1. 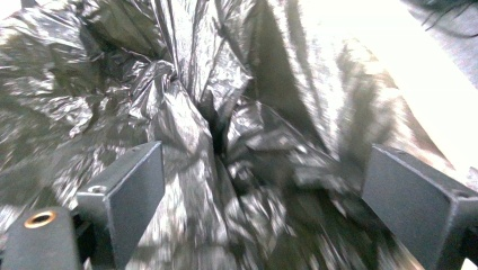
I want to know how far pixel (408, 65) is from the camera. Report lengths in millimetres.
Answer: 375
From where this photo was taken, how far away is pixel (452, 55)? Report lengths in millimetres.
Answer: 1257
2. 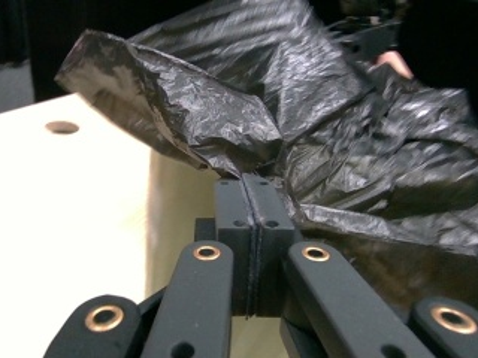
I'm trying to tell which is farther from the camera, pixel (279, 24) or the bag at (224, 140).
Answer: pixel (279, 24)
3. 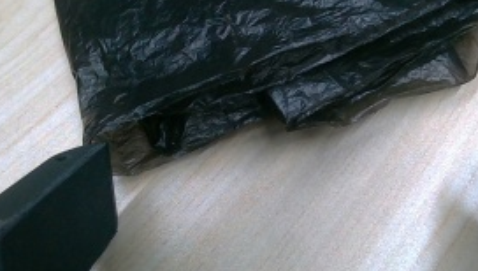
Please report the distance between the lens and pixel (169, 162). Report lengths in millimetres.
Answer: 108
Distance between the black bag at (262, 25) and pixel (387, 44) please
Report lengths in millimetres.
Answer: 33
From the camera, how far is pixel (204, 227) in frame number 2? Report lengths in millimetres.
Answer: 92
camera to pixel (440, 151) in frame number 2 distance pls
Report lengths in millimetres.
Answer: 151
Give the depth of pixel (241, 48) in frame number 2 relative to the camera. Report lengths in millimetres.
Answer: 177
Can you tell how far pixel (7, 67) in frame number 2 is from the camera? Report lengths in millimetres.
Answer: 2217
